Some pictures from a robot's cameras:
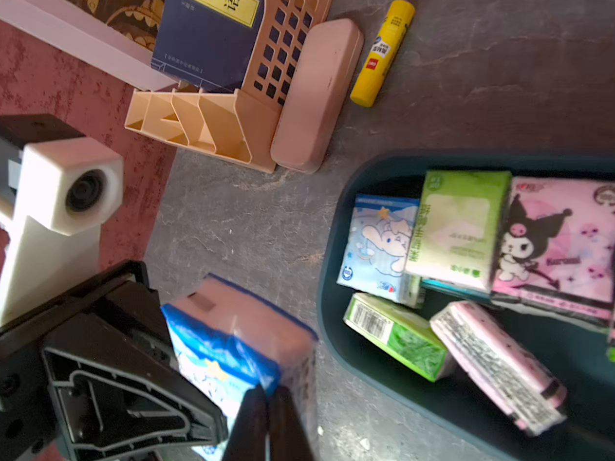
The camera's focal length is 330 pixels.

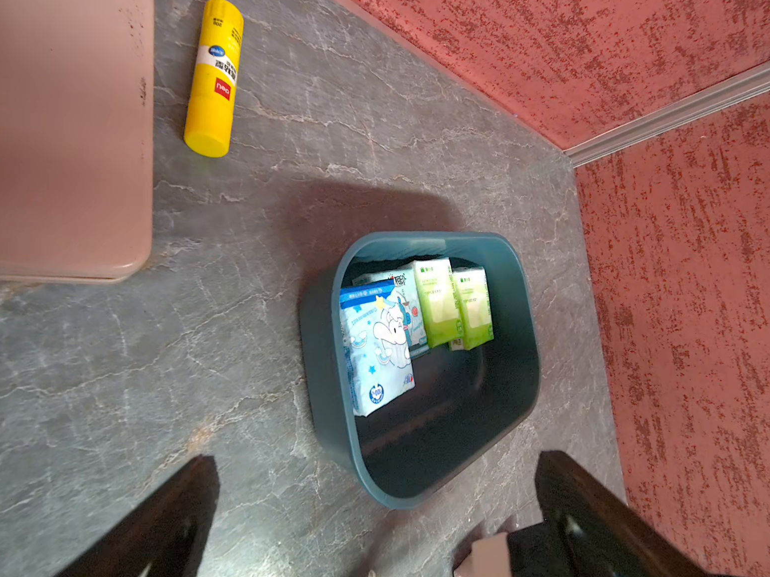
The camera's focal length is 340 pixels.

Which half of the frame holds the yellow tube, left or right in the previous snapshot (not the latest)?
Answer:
Right.
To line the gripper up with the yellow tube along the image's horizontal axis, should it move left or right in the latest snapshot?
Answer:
Left.
